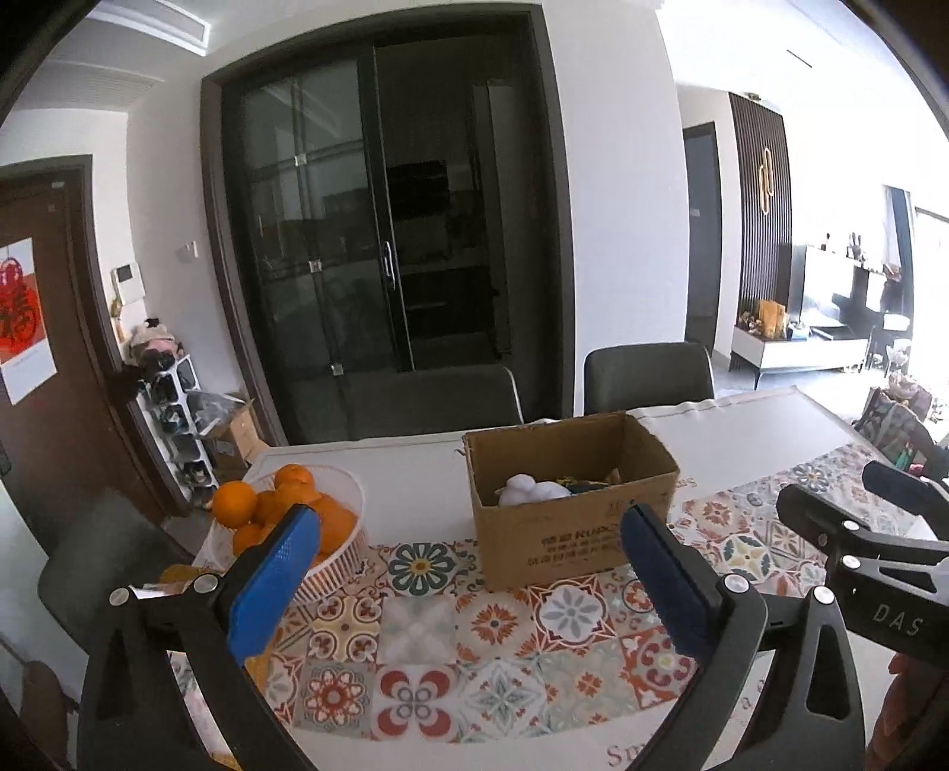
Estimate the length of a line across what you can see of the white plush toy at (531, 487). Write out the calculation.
Real size ≈ 7.5 cm
Endpoints: (497, 492), (557, 484)
Apparent size = sqrt((557 - 497)^2 + (492 - 484)^2) = 61 px
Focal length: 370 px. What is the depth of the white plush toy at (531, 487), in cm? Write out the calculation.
Depth = focal length * real size / apparent size = 370 * 7.5 / 61 = 45.5 cm
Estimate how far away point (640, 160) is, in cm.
117.7
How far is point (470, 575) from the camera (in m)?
0.45
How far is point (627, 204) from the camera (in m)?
1.28
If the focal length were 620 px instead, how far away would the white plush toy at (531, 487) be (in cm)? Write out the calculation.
Depth = focal length * real size / apparent size = 620 * 7.5 / 61 = 76.2 cm
